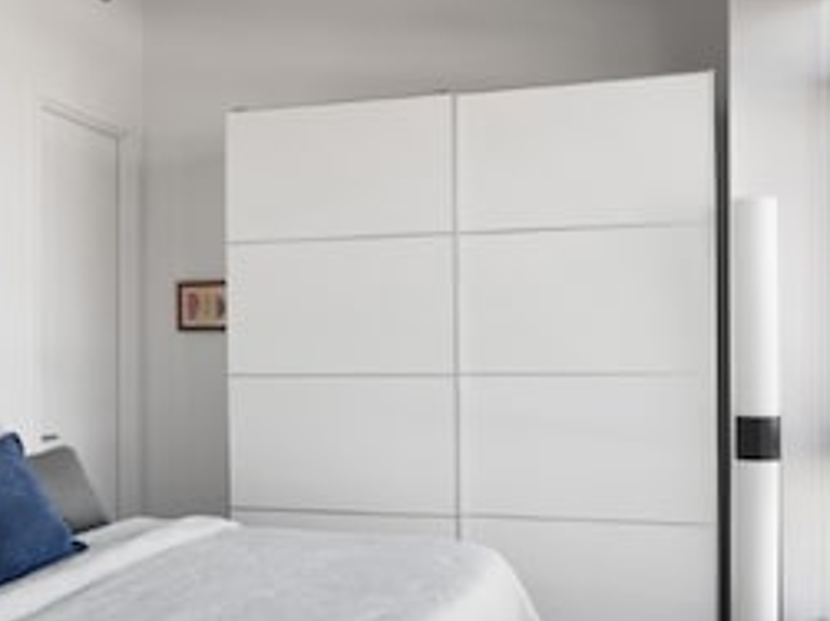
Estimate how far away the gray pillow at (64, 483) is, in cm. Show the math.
Edge pixels: (47, 445), (92, 530)
True span: about 31.0 cm
Span in pixels = sqrt((92 - 47)^2 + (530 - 445)^2) = 96 px
Focal length: about 1090 px
Depth = focal length * true span / span in pixels = 1090 * 31.0 / 96 = 352.0 cm
